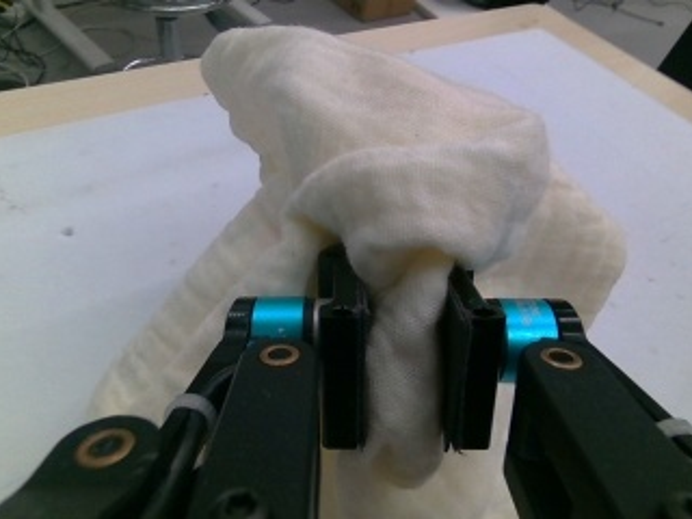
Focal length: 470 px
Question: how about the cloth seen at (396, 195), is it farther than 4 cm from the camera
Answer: Yes.

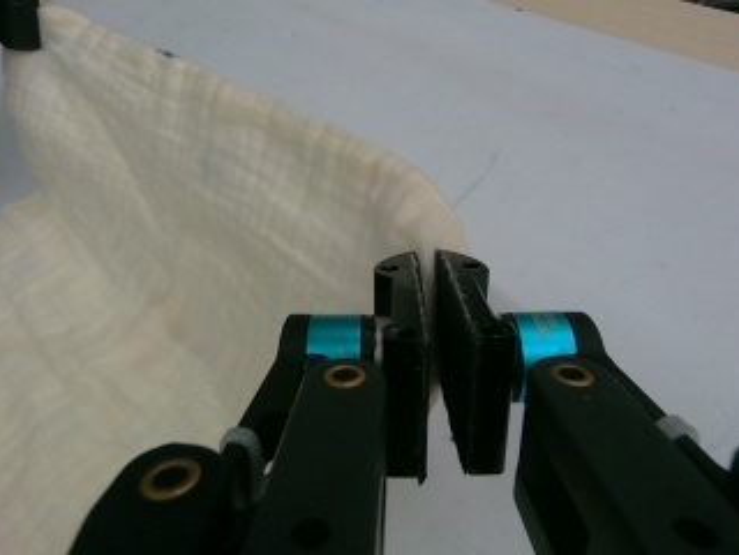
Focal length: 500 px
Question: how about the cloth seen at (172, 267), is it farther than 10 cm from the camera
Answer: Yes.

